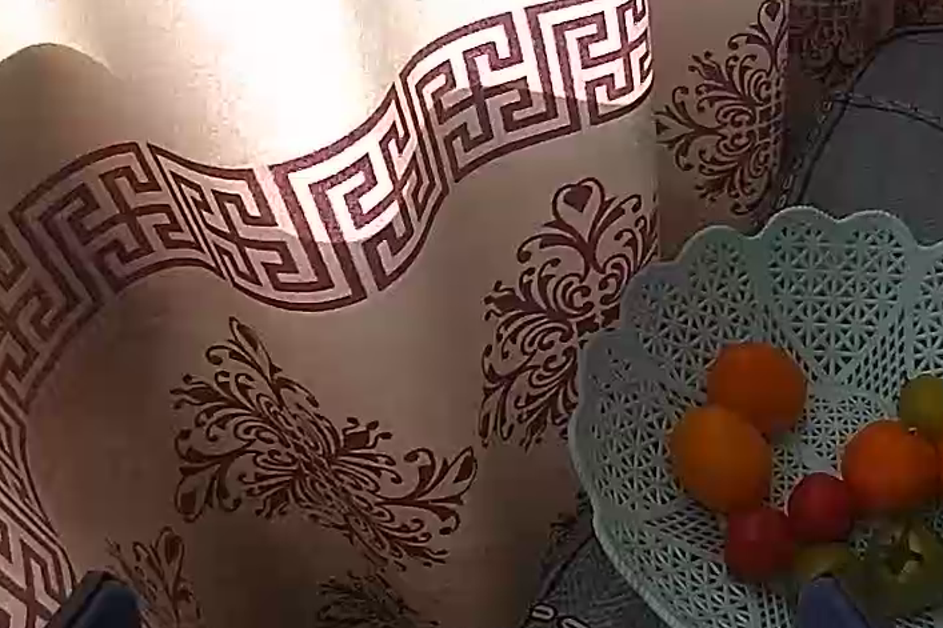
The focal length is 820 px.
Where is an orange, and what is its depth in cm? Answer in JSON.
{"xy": [718, 455], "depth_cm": 29.5}
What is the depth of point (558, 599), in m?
0.30
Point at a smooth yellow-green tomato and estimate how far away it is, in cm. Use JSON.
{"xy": [924, 400], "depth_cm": 29.6}
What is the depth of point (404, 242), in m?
0.23
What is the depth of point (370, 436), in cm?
26.7
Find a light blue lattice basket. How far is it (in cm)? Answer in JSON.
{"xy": [872, 311], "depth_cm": 33.5}
